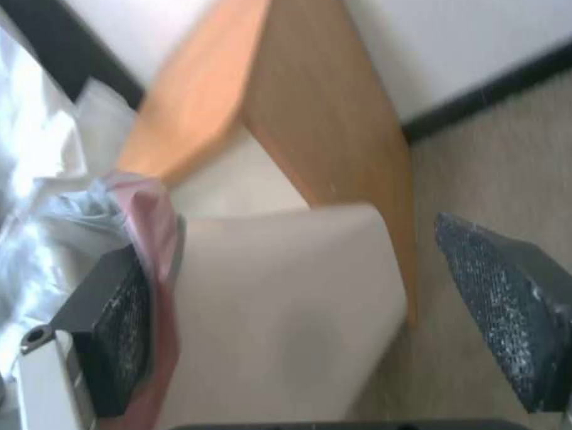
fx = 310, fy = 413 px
[request] Give me the depth of the spot at pixel x=545, y=173. Give it in inches. Roughly is fine. Leave out the unit.
[reply] 20
[request] The spot at pixel x=80, y=98 or the spot at pixel x=311, y=163, farther from camera?
[reply] spot at pixel x=80, y=98
[request] camera to the spot at pixel x=43, y=37 distance pls
Give it in inches. Roughly is fine. Leave out the unit.
[reply] 25
[request] What's the distance to the spot at pixel x=167, y=145 from the camera position? Give it in inches. Roughly is fine. Leave out the unit.
[reply] 16
[request] Work out how far the spot at pixel x=31, y=43 is from the camera's viewpoint. Give it in inches. Roughly is fine. Leave out the unit.
[reply] 24
[request] does the spot at pixel x=205, y=31 exceed 50 inches in distance from the camera
Reply YES or NO.
[reply] NO
